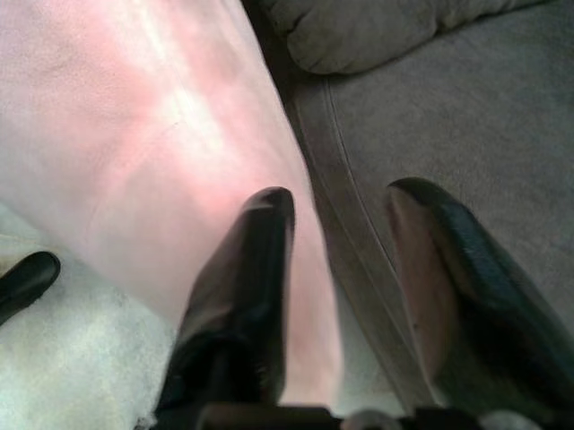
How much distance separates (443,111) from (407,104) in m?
0.033

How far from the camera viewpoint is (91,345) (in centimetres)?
63.9

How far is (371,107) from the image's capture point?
0.345m

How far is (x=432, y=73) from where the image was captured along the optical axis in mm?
346

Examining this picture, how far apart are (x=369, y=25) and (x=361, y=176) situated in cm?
13.1

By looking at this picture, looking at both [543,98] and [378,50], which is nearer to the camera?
[378,50]

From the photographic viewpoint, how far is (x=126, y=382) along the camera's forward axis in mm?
628

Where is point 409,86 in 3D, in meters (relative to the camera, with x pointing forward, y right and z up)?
(0.343, 0.117, 0.113)

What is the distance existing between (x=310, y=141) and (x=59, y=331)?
1.910 feet

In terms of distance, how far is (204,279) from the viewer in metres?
0.068

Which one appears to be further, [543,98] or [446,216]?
[543,98]

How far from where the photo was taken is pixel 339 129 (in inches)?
13.95

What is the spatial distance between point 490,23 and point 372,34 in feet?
0.502

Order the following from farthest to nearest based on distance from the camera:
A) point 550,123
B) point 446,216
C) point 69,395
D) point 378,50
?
point 69,395 > point 550,123 > point 378,50 > point 446,216

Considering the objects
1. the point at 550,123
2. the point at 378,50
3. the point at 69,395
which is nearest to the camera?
the point at 378,50

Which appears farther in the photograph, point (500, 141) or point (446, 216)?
point (500, 141)

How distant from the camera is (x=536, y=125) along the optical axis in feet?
1.091

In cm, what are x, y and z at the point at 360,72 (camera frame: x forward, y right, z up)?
(31.4, 6.4, 11.5)

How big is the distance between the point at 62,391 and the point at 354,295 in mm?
546

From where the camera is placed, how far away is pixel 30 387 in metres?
0.618

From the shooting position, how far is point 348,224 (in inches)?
14.92

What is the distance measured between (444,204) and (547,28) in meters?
0.420

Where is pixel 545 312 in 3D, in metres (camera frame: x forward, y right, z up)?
(0.060, 0.044, -0.018)
